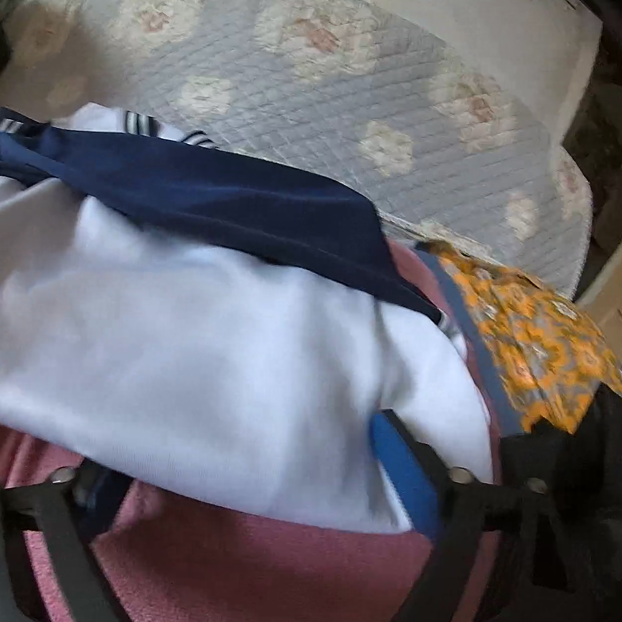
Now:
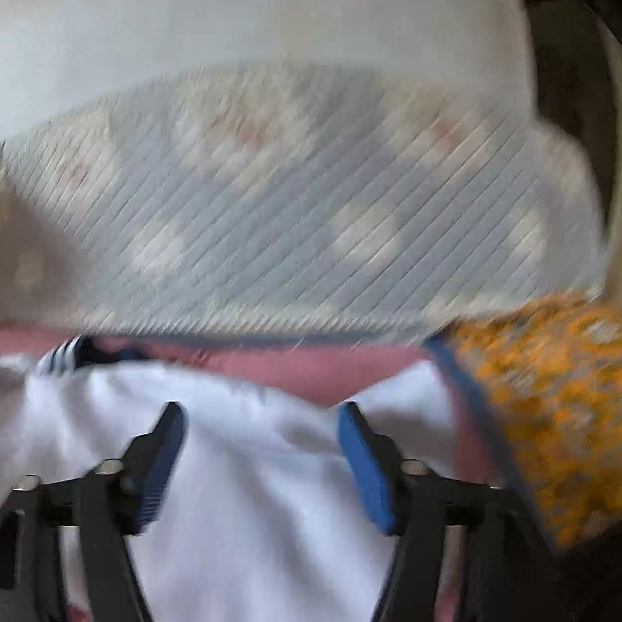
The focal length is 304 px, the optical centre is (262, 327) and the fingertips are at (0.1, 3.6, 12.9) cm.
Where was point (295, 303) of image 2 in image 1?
[313, 170]
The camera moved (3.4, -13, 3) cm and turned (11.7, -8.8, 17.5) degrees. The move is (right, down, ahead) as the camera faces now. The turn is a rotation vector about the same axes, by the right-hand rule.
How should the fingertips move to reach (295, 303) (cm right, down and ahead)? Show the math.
In image 1: (313, 170)
Lens distortion: too large to triangulate
Estimated depth ≈ 38.5 cm
Right of the camera = (x − centre x) × depth / focal length = (295 − 262) × 38.5 / 304 = 4.2 cm
Down from the camera = (y − centre y) × depth / focal length = (303 − 327) × 38.5 / 304 = -3.0 cm
From the fingertips = (right, down, depth) − fingertips = (4.2, -3.0, 38.5) − (0.1, 3.6, 12.9) = (4.1, -6.6, 25.6) cm
Would the fingertips close on that exact spot? no
